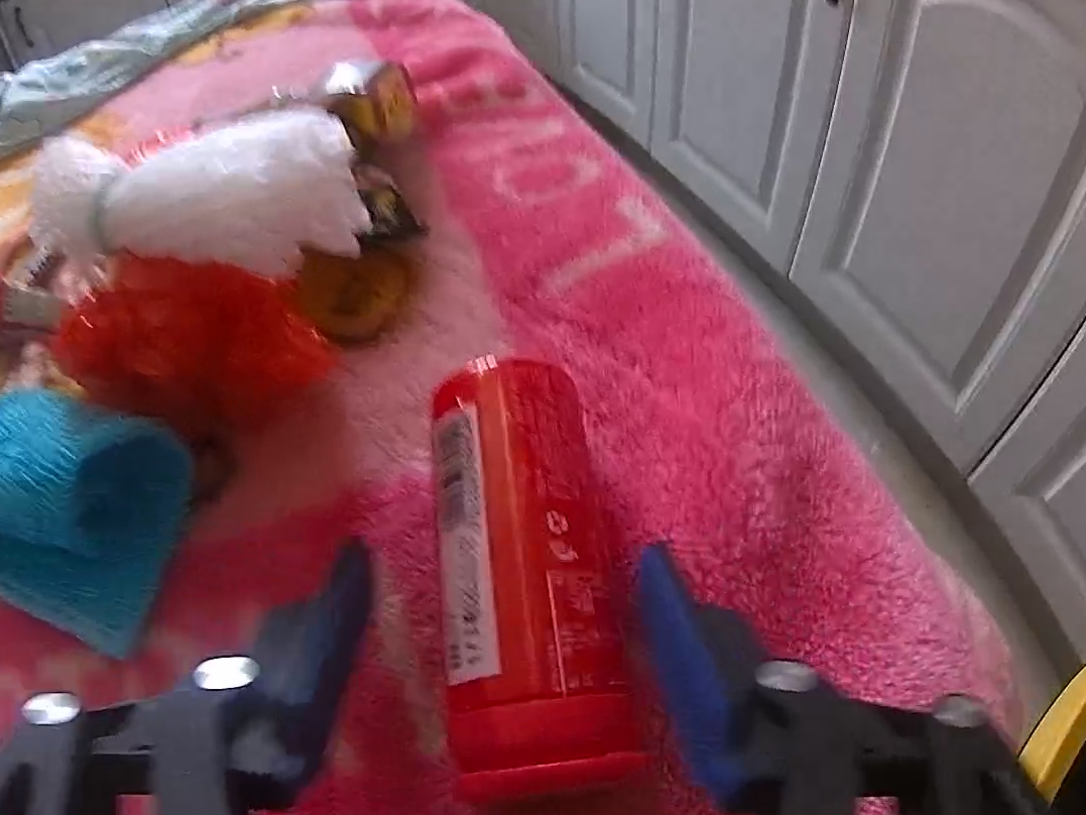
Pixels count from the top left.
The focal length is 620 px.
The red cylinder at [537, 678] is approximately 3.0 centimetres in width.
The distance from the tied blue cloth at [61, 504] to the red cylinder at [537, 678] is 11.0 centimetres.
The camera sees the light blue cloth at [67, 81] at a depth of 39.6 centimetres.
